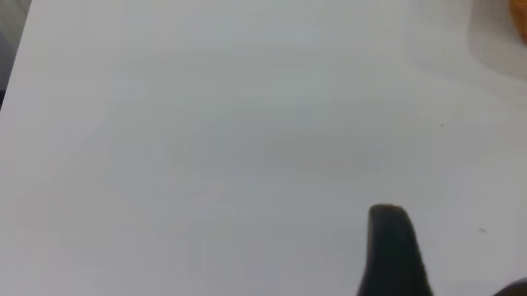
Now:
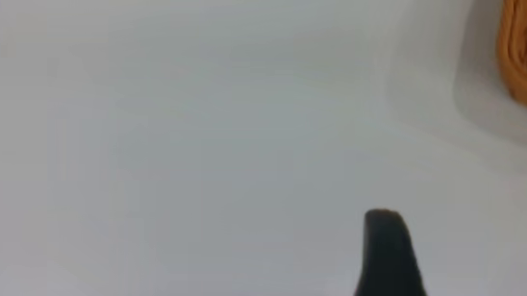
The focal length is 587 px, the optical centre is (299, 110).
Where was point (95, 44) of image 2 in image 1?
[127, 17]
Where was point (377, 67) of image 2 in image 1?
[392, 24]
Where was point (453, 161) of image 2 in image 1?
[471, 102]
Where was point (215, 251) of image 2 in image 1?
[245, 192]
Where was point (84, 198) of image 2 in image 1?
[118, 150]
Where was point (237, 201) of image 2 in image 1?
[264, 147]
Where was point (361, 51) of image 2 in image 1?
[376, 11]
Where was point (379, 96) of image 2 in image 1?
[395, 49]
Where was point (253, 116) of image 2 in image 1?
[276, 72]
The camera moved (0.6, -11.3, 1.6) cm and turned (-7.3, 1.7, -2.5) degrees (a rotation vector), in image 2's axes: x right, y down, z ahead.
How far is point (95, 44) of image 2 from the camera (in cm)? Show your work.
In image 1: (127, 17)
Lens distortion: small
Corrected for the turn = (127, 17) rotated by (7.3, -1.7, 2.5) degrees = (108, -71)
Parallax in y = -71 - 44 = -115 px
Pixels from centre = -71 - 110 = -181 px
Depth = (focal length · move down - pixels from centre · move ahead) / parallax = (587 · (-11.3) - (-181) · 1.6) / (-115) = (-6633.1 - (-289.6)) / (-115) = -6343.5 / (-115) = 55.2 cm
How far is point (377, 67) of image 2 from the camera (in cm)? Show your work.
In image 1: (392, 24)
Lens distortion: small
Corrected for the turn = (392, 24) rotated by (7.3, -1.7, 2.5) degrees = (382, -50)
Parallax in y = -50 - 67 = -117 px
Pixels from centre = -50 - 110 = -160 px
Depth = (focal length · move down - pixels from centre · move ahead) / parallax = (587 · (-11.3) - (-160) · 1.6) / (-117) = (-6633.1 - (-256)) / (-117) = -6377.1 / (-117) = 54.5 cm
